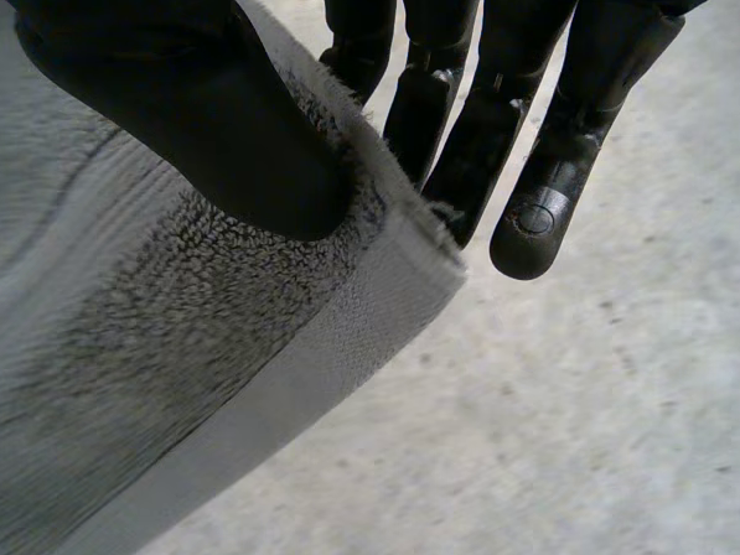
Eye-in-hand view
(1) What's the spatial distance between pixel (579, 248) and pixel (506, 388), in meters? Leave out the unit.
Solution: 0.204
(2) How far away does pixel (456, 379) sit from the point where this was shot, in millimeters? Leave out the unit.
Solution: 563
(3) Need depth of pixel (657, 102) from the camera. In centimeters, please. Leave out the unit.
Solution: 68.4
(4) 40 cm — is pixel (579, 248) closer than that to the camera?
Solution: No.
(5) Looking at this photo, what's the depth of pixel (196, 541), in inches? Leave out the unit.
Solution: 19.7
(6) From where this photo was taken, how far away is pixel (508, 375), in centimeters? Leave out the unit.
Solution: 56.7
